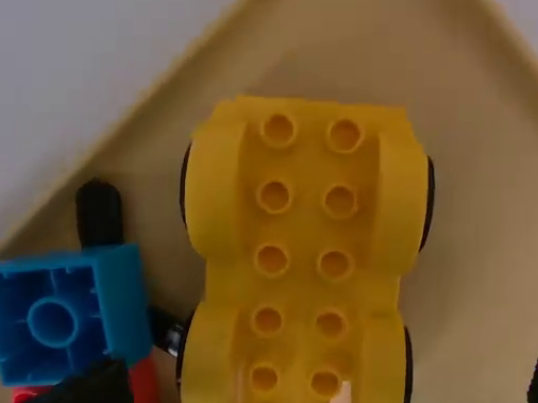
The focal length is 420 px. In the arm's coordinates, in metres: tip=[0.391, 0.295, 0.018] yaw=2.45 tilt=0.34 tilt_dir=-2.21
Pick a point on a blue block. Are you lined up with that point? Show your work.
Blue block: at (118, 288)
Where the gripper would land: (333, 360)
Gap right in the image ≈ -0.057 m
Gap up in the image ≈ 0.016 m
Image right, in the arm's axes = (cos(yaw), sin(yaw)) = (cos(2.45), sin(2.45)) = (-0.770, 0.638)
Image up, in the arm's axes = (-sin(yaw), cos(yaw)) = (-0.638, -0.770)
Move = gap right × image right + gap up × image up = -0.057 × (-0.770, 0.638) + 0.016 × (-0.638, -0.770) = (0.034, -0.049) m
Goal = tip + move = (0.391, 0.295) + (0.034, -0.049) = (0.425, 0.246) m
Length of the move = √(0.034² + (-0.049)²) = 0.060 m
Lined up (within 0.02 m)? 0.060 ≥ 0.02, so no
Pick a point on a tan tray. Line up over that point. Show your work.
Tan tray: at (491, 214)
Where the gripper would land: (333, 360)
Gap right in the image ≈ 0.048 m
Gap up in the image ≈ 0.035 m
Image right, in the arm's axes = (cos(yaw), sin(yaw)) = (cos(2.45), sin(2.45)) = (-0.770, 0.638)
Image up, in the arm's axes = (-sin(yaw), cos(yaw)) = (-0.638, -0.770)
Move = gap right × image right + gap up × image up = 0.048 × (-0.770, 0.638) + 0.035 × (-0.638, -0.770) = (-0.059, 0.004) m
Goal = tip + move = (0.391, 0.295) + (-0.059, 0.004) = (0.332, 0.299) m
Length of the move = √((-0.059)² + 0.004²) = 0.059 m
Already lined up (within 0.02 m)? 0.059 ≥ 0.02, so no
